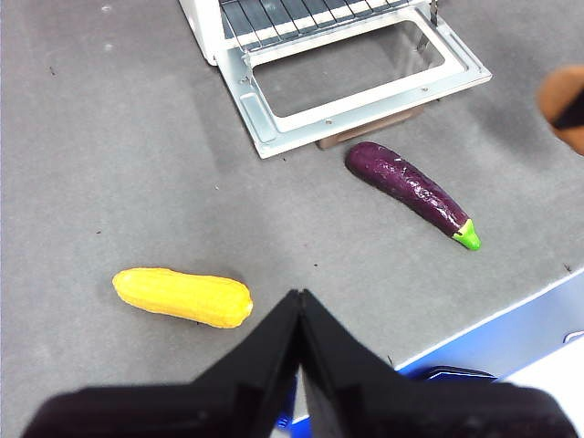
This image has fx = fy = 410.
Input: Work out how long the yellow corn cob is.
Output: 0.133 m
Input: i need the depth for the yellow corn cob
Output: 0.374 m
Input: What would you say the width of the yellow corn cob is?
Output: 0.041 m
